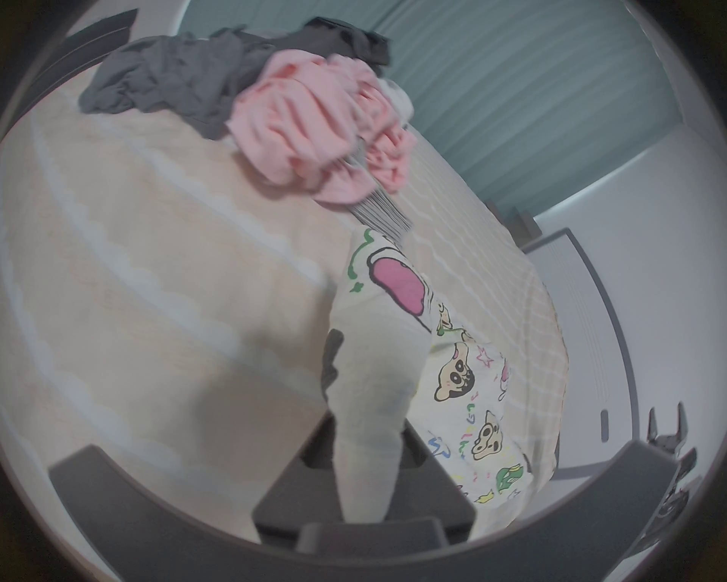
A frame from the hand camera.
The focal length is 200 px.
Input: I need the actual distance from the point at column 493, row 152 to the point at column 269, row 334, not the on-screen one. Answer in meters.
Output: 1.626 meters
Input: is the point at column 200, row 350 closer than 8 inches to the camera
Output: yes
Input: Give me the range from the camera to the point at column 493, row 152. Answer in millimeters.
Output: 1011 millimeters
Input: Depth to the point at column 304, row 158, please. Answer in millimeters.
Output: 126 millimeters
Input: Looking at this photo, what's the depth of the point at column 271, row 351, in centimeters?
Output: 11.2 centimeters
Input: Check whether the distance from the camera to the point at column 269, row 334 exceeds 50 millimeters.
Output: yes
